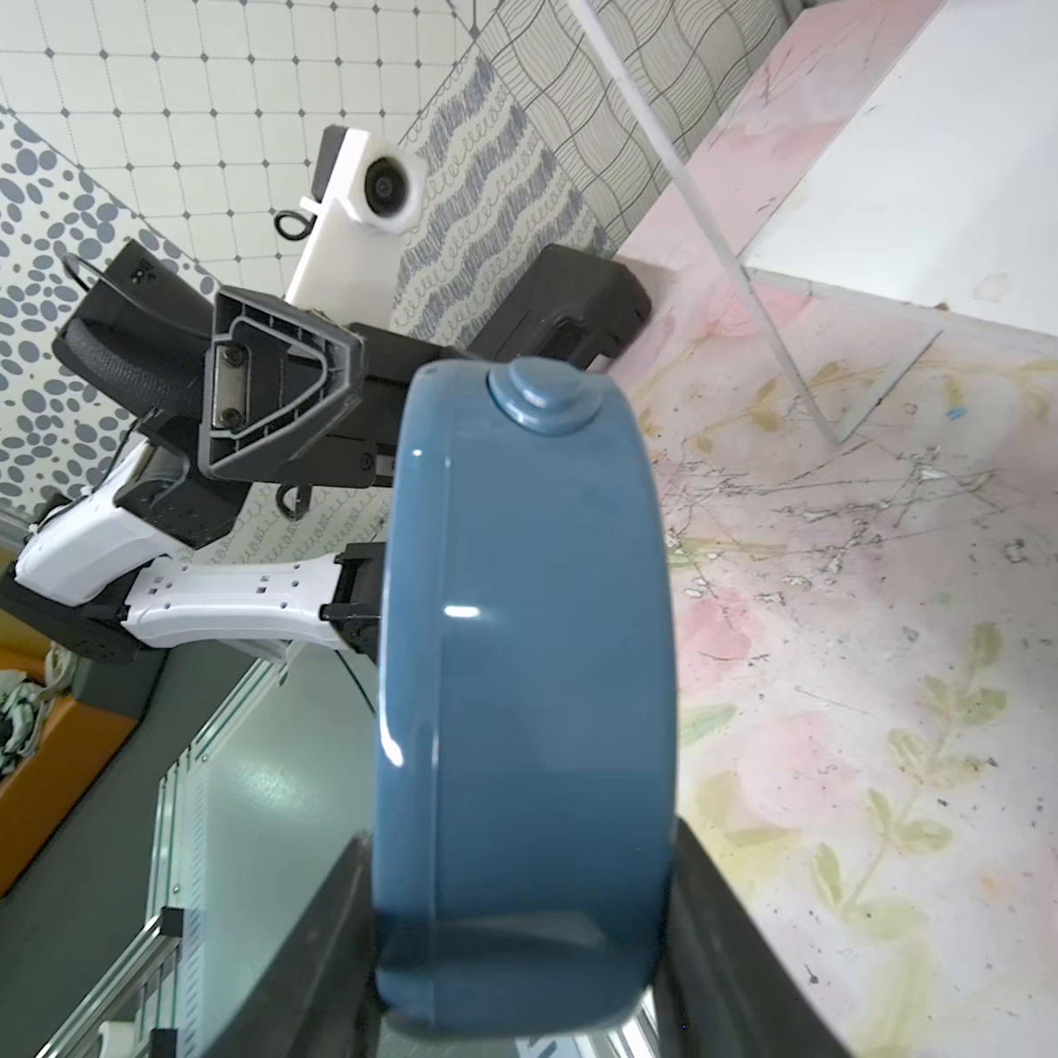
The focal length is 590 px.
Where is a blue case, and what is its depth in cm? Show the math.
Location: (526, 718)
Edge pixels: (380, 693), (675, 703)
Size in pixels = sqrt((675 - 380)**2 + (703 - 693)**2) = 295 px
Real size ~ 4.0 cm
Distance = focal length * real size / size in pixels = 590 * 4.0 / 295 = 8.0 cm
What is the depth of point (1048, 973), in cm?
24.1
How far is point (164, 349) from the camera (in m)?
0.28
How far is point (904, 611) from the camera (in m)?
0.34
